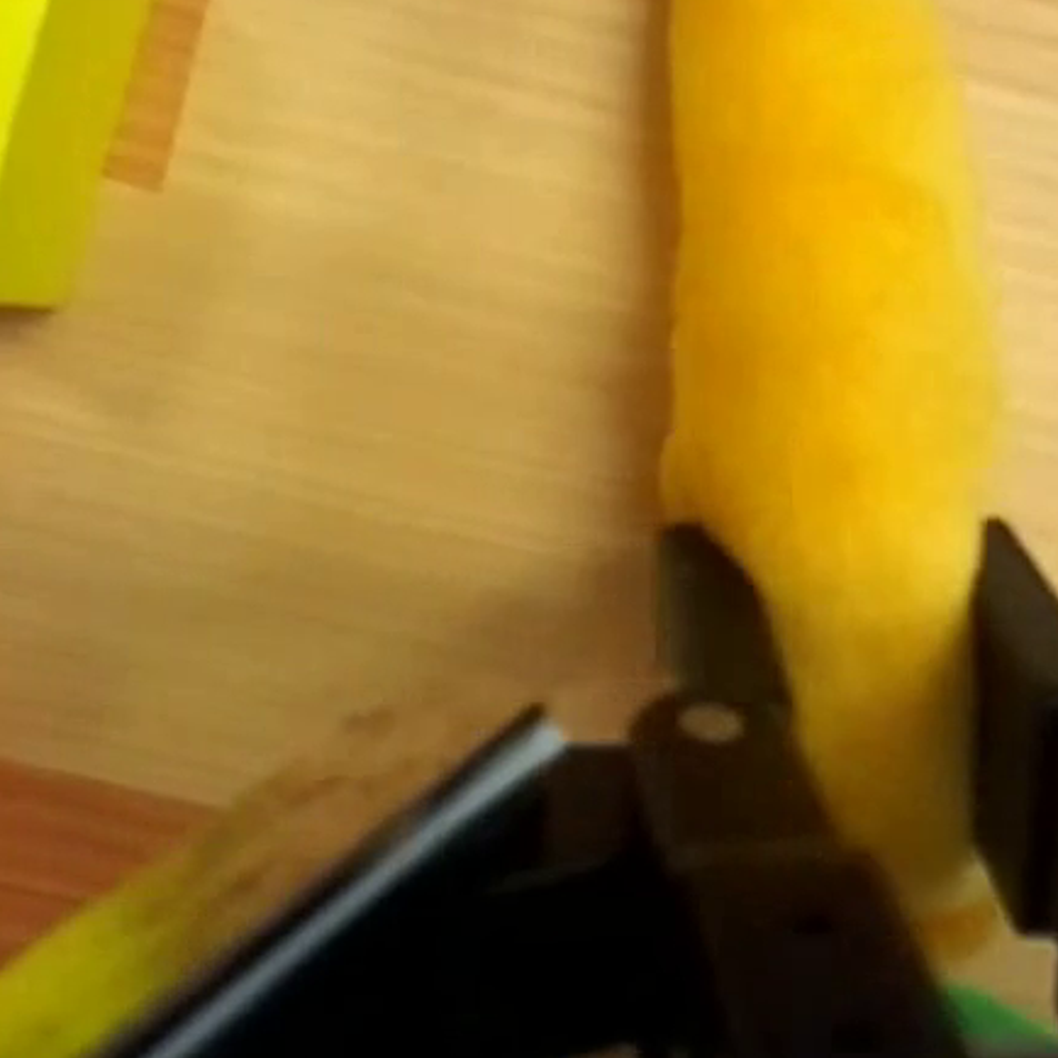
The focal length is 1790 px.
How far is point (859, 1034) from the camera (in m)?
0.085
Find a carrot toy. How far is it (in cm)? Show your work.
Location: (827, 181)
Edges: (669, 374), (1001, 376)
Span in the image = sqrt((1001 - 669)^2 + (376 - 374)^2) = 332 px
Physical span ≈ 3.0 cm
Depth = focal length * physical span / span in the image = 1790 * 3.0 / 332 = 16.2 cm
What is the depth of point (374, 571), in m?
0.183
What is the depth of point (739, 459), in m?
0.157
